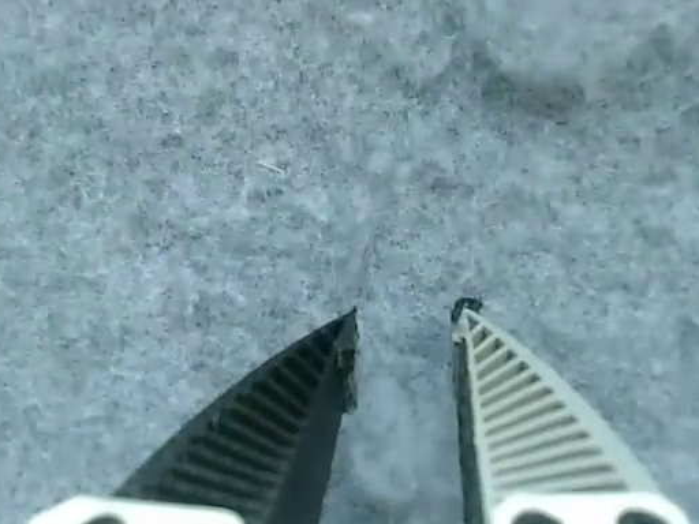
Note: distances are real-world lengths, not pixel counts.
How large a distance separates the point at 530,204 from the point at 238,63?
7.3cm

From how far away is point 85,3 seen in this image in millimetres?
153

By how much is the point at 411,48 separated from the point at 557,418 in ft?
0.266

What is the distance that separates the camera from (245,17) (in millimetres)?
142

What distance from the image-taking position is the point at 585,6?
12.1 cm

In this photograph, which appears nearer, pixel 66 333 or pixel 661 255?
pixel 661 255

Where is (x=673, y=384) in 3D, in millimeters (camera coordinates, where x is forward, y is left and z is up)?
(118, -62, -23)

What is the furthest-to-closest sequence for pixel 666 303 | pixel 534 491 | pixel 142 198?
pixel 142 198
pixel 666 303
pixel 534 491

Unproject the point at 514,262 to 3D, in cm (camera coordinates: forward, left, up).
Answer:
(12.6, -3.4, 0.0)

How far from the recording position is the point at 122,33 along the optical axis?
0.151 metres

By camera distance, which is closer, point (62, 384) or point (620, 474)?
point (620, 474)

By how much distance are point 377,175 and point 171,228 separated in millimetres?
51

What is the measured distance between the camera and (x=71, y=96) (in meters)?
0.155

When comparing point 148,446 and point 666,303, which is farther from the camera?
point 148,446

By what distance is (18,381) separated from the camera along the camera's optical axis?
160 mm

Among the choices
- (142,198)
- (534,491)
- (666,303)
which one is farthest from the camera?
(142,198)

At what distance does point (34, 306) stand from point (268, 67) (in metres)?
0.084

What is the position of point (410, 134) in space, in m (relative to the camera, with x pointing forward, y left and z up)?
(0.131, -0.013, 0.027)

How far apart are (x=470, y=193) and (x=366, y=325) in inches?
1.43

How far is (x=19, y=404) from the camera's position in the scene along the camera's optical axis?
0.160 meters

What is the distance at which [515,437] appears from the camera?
0.304 feet

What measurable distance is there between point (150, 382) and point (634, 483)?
109 millimetres

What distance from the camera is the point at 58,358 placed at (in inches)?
6.17
